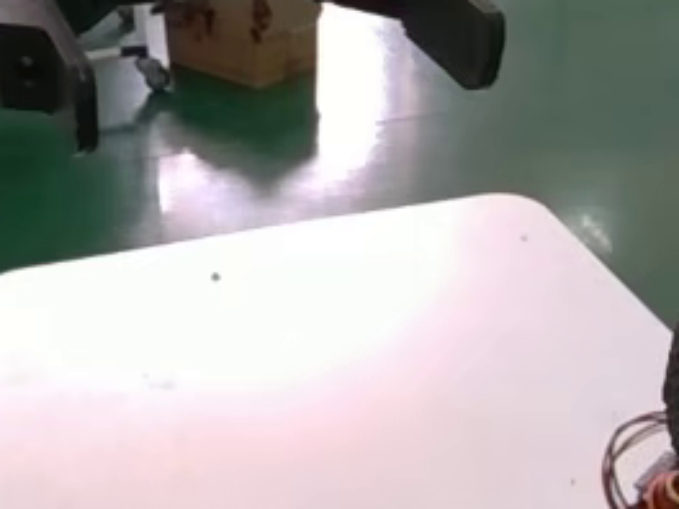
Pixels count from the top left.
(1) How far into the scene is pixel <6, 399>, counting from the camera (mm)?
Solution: It's roughly 830 mm from the lens.
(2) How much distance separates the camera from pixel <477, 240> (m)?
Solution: The camera is 1.04 m from pixel <477, 240>.
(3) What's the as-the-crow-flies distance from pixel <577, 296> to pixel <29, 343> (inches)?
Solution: About 18 in.
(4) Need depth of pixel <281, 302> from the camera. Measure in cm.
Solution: That's 95 cm.
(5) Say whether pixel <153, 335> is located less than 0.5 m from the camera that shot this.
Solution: no
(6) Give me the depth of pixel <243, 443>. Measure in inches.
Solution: The depth is 31 in.
